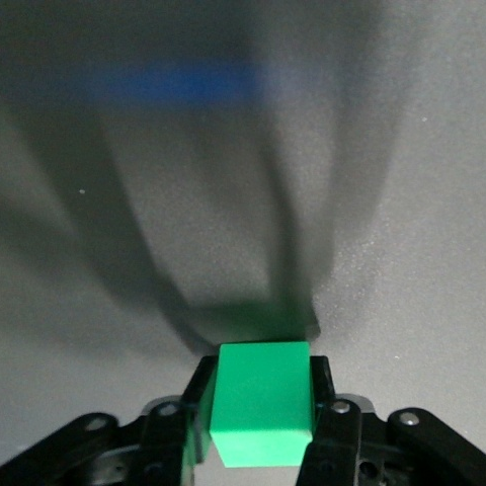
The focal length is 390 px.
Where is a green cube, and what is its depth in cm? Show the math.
Pixel: (261, 415)
Opposite edges: (259, 343), (262, 466)
Apparent size = sqrt((262 - 259)**2 + (466 - 343)**2) = 123 px
Real size ~ 4.4 cm
Distance = focal length * real size / apparent size = 390 * 4.4 / 123 = 14.0 cm
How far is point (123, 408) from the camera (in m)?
0.185
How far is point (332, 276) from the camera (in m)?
0.133
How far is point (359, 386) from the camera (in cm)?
18.8
